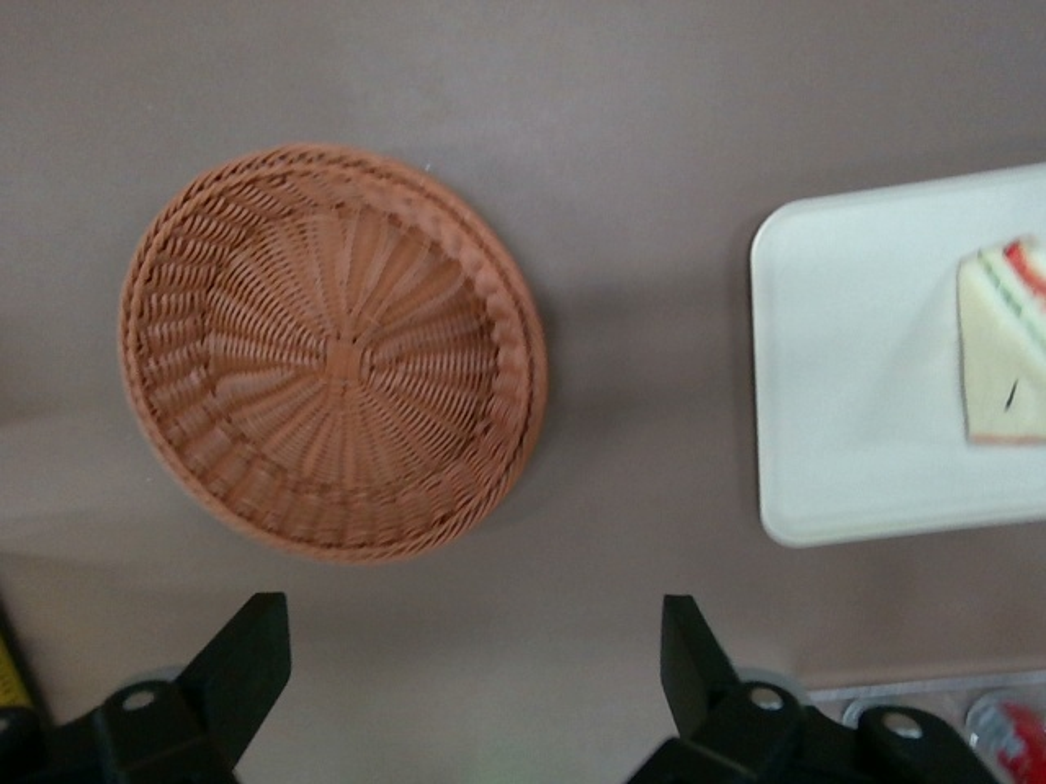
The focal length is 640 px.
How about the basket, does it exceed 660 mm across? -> No
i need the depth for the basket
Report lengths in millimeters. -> 463
